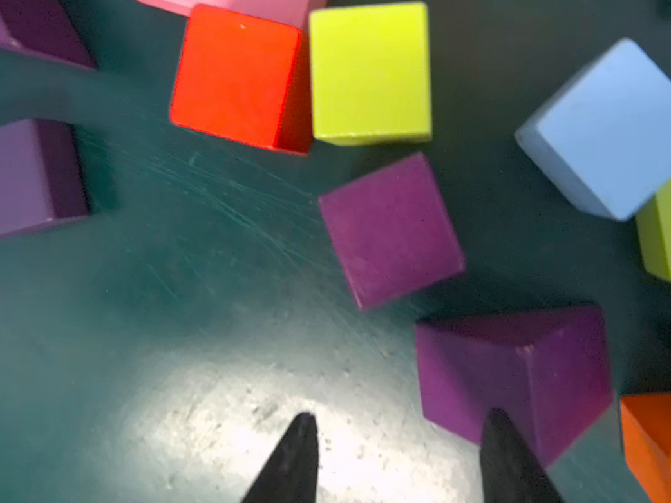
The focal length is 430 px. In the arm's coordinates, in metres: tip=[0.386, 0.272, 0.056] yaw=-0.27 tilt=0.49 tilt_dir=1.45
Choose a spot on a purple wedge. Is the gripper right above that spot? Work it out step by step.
Purple wedge: at (514, 366)
Going straight down, the gripper lands at: (403, 370)
Gap right in the picture ≈ 0.029 m
Gap up in the picture ≈ 0.012 m
Picture right, in the arm's axes = (cos(yaw), sin(yaw)) = (cos(-0.27), sin(-0.27)) = (0.964, -0.267)
Picture up, in the arm's axes = (-sin(yaw), cos(yaw)) = (0.267, 0.964)
Move = gap right × picture right + gap up × picture up = 0.029 × (0.964, -0.267) + 0.012 × (0.267, 0.964) = (0.031, 0.004) m
Target = tip + move = (0.386, 0.272) + (0.031, 0.004) = (0.417, 0.276) m
Length of the move = √(0.031² + 0.004²) = 0.031 m
Lined up (within 0.02 m)? 0.031 ≥ 0.02, so no
